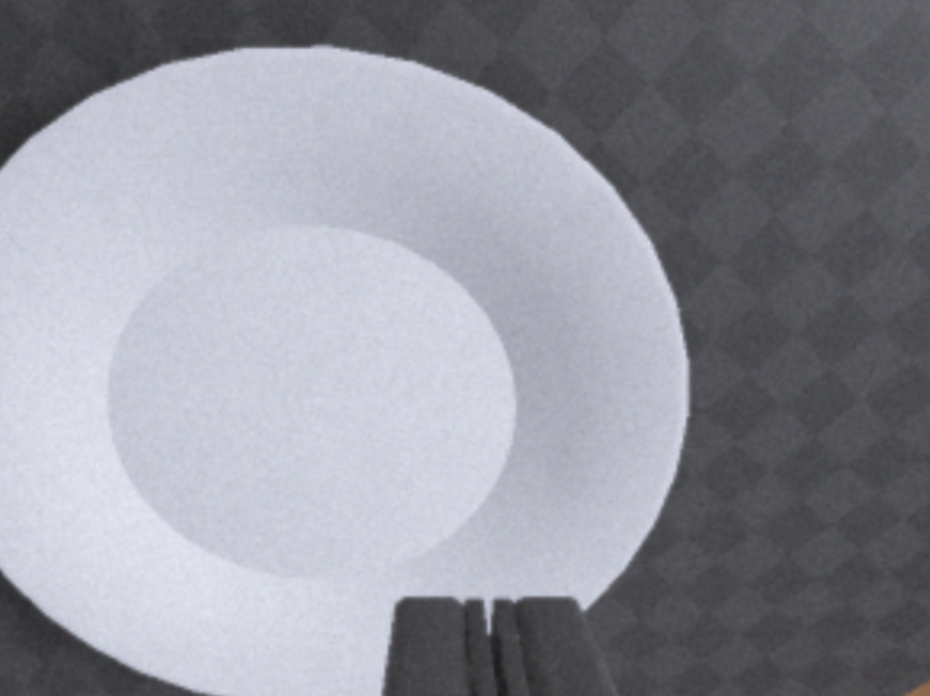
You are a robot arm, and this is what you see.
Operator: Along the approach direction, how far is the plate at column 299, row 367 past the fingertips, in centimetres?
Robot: 16.6 cm
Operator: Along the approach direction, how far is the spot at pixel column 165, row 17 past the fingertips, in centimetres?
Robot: 16.6 cm
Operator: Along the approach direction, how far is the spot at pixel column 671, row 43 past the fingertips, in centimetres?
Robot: 17.0 cm
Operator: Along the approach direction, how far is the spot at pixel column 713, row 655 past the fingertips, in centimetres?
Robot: 17.8 cm
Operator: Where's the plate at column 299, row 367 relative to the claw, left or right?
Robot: Left
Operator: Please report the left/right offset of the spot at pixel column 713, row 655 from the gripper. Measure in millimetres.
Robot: Right 112 mm
